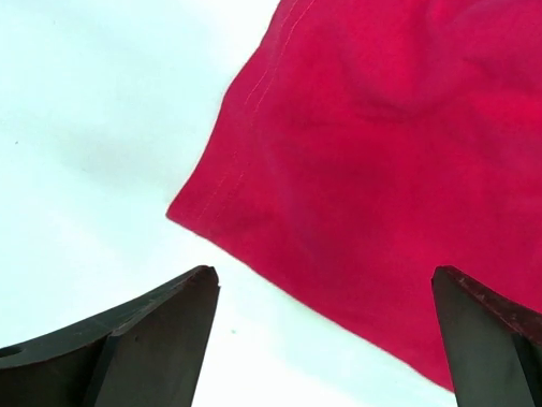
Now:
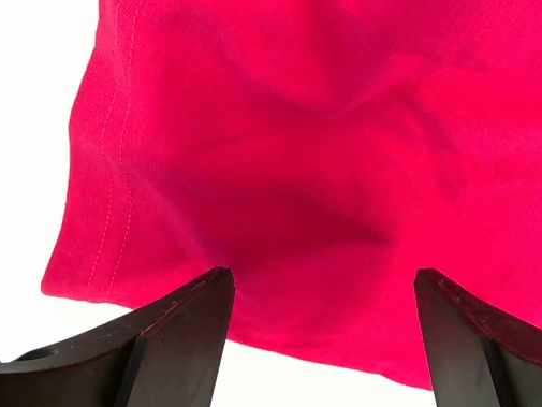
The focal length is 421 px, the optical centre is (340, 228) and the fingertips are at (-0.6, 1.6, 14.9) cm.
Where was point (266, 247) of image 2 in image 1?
[338, 219]
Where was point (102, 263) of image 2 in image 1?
[214, 203]
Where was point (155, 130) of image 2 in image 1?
[281, 106]
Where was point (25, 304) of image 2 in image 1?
[152, 223]
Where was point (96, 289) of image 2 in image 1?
[203, 224]
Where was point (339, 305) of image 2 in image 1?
[385, 285]
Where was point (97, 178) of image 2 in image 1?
[229, 137]
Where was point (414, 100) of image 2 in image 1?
[471, 107]
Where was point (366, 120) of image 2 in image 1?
[432, 120]
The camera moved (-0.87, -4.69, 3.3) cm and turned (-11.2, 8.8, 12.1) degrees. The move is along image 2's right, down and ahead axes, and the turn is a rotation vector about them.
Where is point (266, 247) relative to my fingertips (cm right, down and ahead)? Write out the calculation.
Same point in image 1: (338, 219)
Lens distortion: small
Corrected for the turn = (338, 219) rotated by (11.2, -8.8, -12.1) degrees = (261, 143)
Shift in y = 143 − 247 = -104 px
Pixels from centre = 143 − 228 = -85 px
Depth = (focal length × move down − pixels from centre × move ahead) ÷ shift = (421 × (-4.69) − (-85) × 3.3) ÷ (-104) = (-1974.49 − (-280.5)) ÷ (-104) = -1693.99 ÷ (-104) = 16.3 cm
Right of the camera = (x − centre x) × depth ÷ focal length = (266 − 340) × 16.3 ÷ 421 = -2.9 cm
Down from the camera = (y − centre y) × depth ÷ focal length = (247 − 228) × 16.3 ÷ 421 = 0.7 cm
Offset = (right, down, depth) − fingertips = (-2.9, 0.7, 16.3) − (-0.6, 1.6, 14.9) = (-2.3, -0.9, 1.4) cm
Would closing now pinch that exact spot? maybe
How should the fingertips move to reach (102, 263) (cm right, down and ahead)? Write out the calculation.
Same point in image 1: (214, 203)
Lens distortion: small
Corrected for the turn = (214, 203) rotated by (11.2, -8.8, -12.1) degrees = (124, 152)
Shift in y = 152 − 263 = -111 px
Pixels from centre = 152 − 228 = -76 px
Depth = (focal length × move down − pixels from centre × move ahead) ÷ shift = (421 × (-4.69) − (-76) × 3.3) ÷ (-111) = (-1974.49 − (-250.8)) ÷ (-111) = -1723.69 ÷ (-111) = 15.5 cm
Right of the camera = (x − centre x) × depth ÷ focal length = (102 − 340) × 15.5 ÷ 421 = -8.8 cm
Down from the camera = (y − centre y) × depth ÷ focal length = (263 − 228) × 15.5 ÷ 421 = 1.3 cm
Offset = (right, down, depth) − fingertips = (-8.8, 1.3, 15.5) − (-0.6, 1.6, 14.9) = (-8.2, -0.3, 0.6) cm
Would closing now pinch that exact spot? no
